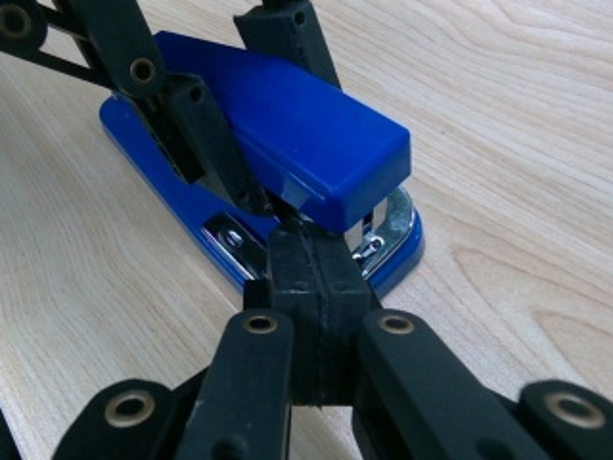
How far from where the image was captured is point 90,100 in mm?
184

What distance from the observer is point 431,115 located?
16.8cm

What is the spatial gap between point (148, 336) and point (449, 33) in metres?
0.182

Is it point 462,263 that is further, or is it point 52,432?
point 462,263

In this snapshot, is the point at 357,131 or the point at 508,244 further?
the point at 508,244

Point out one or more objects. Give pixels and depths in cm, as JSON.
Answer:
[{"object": "light wooden table", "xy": [531, 192], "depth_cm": 14.6}, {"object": "blue plastic stapler", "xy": [292, 135], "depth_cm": 8.9}]

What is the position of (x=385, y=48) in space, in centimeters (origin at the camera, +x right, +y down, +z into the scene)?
(3.5, -8.2, 19.2)

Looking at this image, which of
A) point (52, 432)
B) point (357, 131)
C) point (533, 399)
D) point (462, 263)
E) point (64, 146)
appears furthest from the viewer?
point (64, 146)

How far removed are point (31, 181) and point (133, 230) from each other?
0.184 ft

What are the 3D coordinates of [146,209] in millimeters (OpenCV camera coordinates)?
(-60, -7, 149)

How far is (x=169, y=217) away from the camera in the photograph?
0.483ft

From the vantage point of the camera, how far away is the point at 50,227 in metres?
0.147

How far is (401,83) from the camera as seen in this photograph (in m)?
0.179

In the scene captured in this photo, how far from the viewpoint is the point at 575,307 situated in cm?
12.4

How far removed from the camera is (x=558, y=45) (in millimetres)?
187

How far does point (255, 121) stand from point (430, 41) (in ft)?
0.445

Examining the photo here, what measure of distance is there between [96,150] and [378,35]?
13.8 centimetres

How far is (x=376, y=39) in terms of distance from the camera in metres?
0.197
